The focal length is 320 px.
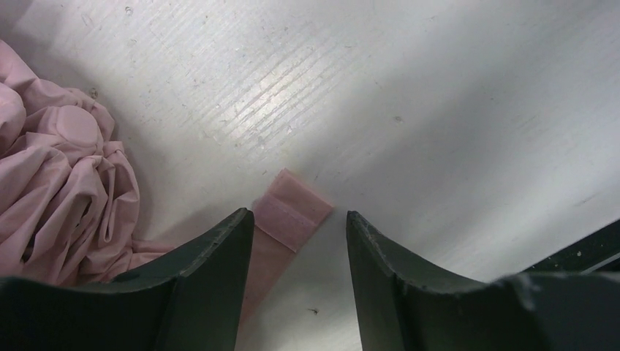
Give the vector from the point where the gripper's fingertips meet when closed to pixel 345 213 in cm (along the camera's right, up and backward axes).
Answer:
(2.3, 0.1, -0.2)

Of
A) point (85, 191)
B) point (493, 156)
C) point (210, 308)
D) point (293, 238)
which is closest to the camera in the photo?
point (210, 308)

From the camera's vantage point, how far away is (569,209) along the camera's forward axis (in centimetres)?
13.8

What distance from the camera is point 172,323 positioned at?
0.06 metres

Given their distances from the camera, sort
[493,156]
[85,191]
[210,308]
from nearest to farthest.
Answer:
[210,308]
[85,191]
[493,156]

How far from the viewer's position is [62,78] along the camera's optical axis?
0.498ft

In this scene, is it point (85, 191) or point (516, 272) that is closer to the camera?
point (85, 191)

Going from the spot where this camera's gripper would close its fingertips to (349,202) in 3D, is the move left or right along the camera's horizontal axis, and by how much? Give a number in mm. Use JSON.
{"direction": "right", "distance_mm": 25}

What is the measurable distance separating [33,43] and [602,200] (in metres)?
0.27

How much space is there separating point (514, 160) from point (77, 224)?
0.597 feet

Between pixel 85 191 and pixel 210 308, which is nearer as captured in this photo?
pixel 210 308

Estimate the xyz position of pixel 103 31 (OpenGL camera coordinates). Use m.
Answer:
(-0.094, 0.068, -0.144)

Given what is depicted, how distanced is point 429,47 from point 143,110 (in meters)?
0.13

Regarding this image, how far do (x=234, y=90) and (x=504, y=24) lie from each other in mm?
114

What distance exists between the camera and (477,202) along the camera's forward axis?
5.60 inches

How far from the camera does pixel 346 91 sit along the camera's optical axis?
0.14m

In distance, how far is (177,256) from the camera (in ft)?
0.29

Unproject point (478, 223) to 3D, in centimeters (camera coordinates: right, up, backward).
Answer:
(7.8, -2.0, -14.5)

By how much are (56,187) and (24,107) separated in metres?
0.03

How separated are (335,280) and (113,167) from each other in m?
0.12

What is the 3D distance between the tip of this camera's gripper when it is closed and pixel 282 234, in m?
0.01

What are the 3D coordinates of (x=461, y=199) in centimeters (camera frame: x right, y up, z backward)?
(6.9, -0.9, -14.3)

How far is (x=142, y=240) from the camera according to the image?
0.17 metres

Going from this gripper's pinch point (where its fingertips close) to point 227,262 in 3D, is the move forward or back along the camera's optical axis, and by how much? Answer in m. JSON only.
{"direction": "back", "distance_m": 0.045}

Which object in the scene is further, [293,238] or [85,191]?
[293,238]

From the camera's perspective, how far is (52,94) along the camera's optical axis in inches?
4.99

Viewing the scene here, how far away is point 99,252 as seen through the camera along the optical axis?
14.1cm
